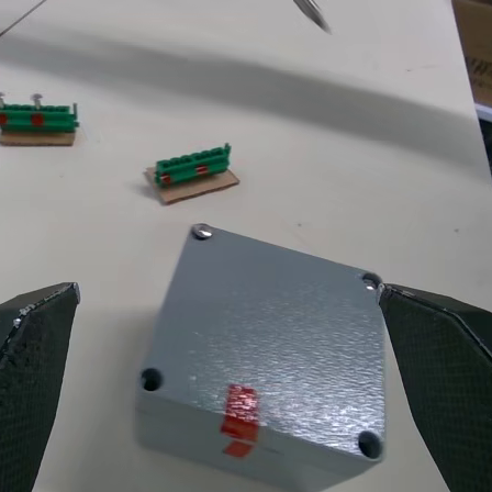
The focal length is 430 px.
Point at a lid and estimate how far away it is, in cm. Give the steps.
Location: (277, 324)
Opposite edges: (158, 316), (383, 379)
Span in pixels = sqrt((383 - 158)**2 + (379 - 316)**2) = 234 px
Actual span ~ 7.5 cm
Depth = focal length * actual span / span in pixels = 430 * 7.5 / 234 = 13.8 cm
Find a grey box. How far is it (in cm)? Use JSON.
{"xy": [241, 423], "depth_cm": 12.5}
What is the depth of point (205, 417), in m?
0.13
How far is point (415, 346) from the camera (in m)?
0.09
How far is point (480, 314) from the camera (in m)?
0.07
